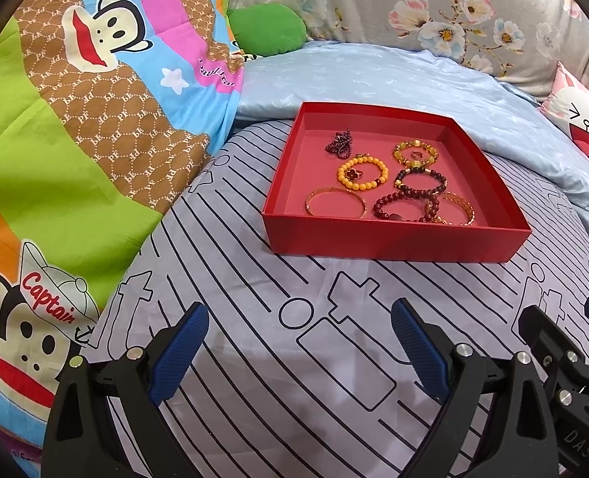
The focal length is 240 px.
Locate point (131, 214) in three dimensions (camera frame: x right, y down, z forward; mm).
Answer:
(-205, -29, 251)

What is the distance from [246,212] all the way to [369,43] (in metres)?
1.047

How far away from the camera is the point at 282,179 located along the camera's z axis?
0.730 ft

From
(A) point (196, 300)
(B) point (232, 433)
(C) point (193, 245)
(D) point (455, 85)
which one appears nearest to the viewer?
(B) point (232, 433)

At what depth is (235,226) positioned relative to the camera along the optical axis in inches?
9.16

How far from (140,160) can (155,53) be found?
0.218m

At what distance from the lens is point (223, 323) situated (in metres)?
0.172

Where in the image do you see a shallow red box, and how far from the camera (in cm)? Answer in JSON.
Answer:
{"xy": [392, 238], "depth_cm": 17.1}

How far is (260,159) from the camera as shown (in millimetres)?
309

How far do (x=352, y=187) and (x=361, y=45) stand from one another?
92.8 cm

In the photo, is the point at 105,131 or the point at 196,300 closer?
the point at 196,300

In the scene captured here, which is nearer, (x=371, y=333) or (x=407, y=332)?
(x=407, y=332)

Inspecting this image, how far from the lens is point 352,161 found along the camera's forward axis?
280 mm

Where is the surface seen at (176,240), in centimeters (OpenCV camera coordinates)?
(-12.1, 0.2, 22.6)

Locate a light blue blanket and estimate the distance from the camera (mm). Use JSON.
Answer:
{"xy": [414, 80], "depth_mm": 451}

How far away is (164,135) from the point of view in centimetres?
31.3

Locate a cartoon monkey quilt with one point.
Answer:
(82,115)

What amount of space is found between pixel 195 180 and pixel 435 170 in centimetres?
32.0

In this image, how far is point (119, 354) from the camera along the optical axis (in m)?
0.151

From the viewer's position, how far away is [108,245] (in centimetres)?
22.2
